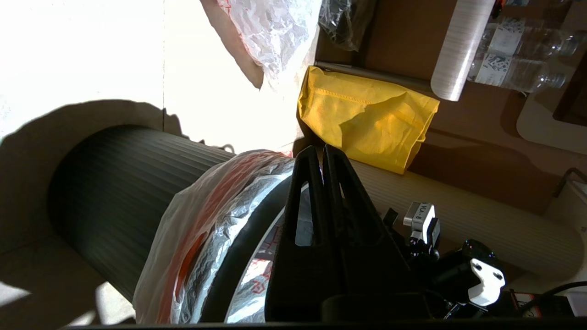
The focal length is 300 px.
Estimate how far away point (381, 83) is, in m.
0.72
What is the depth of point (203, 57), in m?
0.49
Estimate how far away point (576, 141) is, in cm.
79.7
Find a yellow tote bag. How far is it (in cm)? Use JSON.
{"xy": [367, 119], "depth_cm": 76.4}
